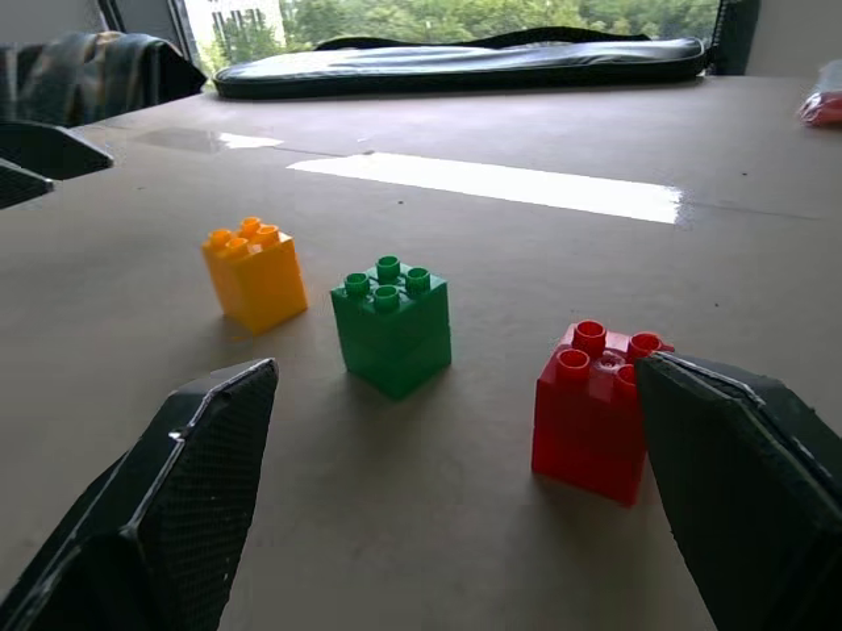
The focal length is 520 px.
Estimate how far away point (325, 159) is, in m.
0.44
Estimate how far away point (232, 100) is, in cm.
75.2
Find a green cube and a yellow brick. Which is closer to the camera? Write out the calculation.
Green cube: at (392, 322), depth ≈ 17.4 cm
Yellow brick: at (253, 263), depth ≈ 22.2 cm
Compare the depths: 17.4 < 22.2
Answer: green cube
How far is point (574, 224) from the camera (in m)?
0.29
